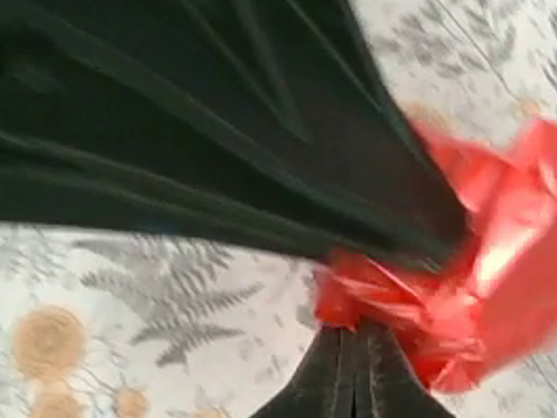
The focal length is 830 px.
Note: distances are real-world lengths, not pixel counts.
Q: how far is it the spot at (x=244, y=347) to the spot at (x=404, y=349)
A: 32.8 cm
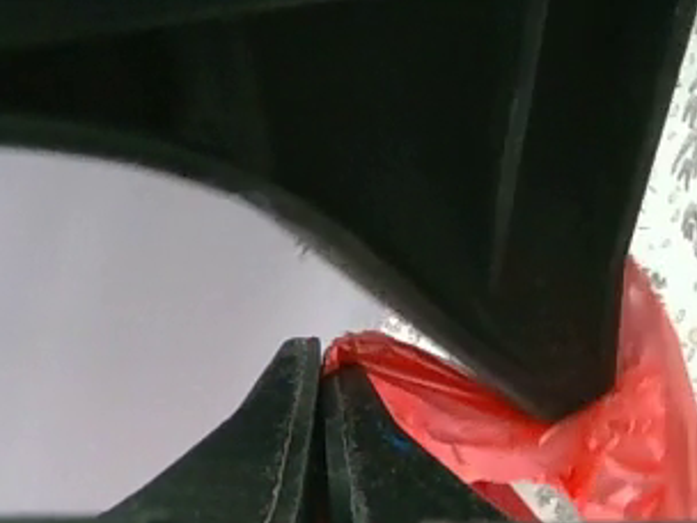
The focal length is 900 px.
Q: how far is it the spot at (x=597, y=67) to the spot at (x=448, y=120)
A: 2.4 cm
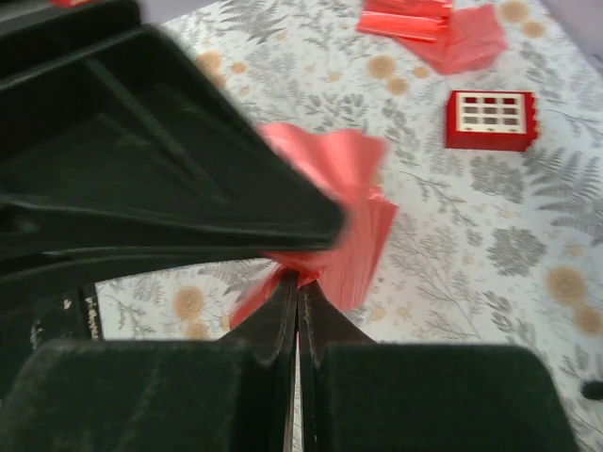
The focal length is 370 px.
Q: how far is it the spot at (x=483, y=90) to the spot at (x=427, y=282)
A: 27.1 cm
